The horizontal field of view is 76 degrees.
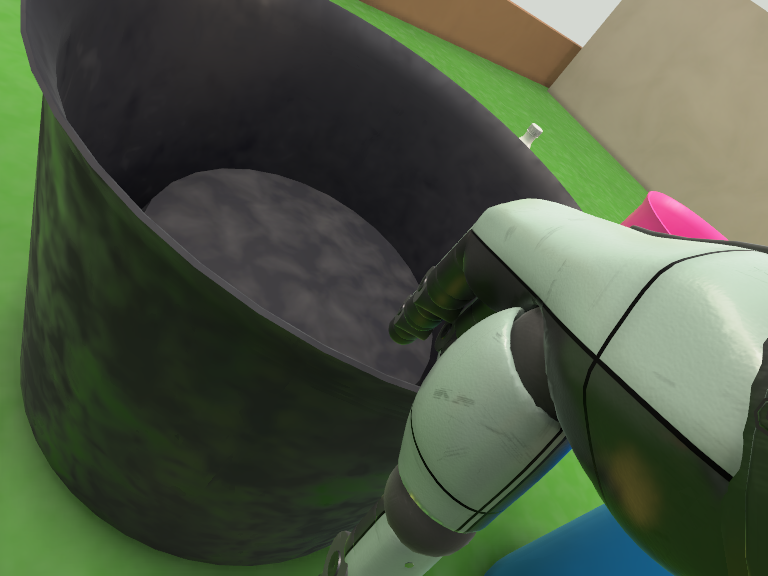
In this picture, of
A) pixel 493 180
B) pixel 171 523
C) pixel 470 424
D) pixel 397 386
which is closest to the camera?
pixel 470 424

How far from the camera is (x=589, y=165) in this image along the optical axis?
8.656ft

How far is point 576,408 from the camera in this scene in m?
0.07

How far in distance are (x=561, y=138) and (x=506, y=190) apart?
2.29 metres

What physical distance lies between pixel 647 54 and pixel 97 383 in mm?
3525

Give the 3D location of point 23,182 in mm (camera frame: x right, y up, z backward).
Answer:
(-498, 146, -676)

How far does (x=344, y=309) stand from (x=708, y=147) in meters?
3.04

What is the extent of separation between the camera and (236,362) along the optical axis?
0.28 metres

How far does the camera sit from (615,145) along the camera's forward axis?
3.15 meters

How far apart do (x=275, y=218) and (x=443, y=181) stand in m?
0.27

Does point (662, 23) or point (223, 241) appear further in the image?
point (662, 23)

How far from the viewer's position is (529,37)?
3051mm

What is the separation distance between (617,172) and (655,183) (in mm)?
283

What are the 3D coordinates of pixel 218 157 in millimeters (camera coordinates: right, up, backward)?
(-238, 188, -706)

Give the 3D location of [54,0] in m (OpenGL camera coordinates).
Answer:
(-0.221, 0.193, -0.329)

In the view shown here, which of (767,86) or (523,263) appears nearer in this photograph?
(523,263)

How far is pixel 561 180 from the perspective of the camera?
7.046ft

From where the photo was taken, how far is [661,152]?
296.2cm

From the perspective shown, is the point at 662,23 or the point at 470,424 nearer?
the point at 470,424

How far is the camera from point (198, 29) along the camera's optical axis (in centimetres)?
53.9

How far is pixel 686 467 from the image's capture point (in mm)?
55

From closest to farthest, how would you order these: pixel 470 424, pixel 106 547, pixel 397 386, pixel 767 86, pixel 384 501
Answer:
pixel 470 424
pixel 384 501
pixel 397 386
pixel 106 547
pixel 767 86

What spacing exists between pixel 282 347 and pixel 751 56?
3.36 meters
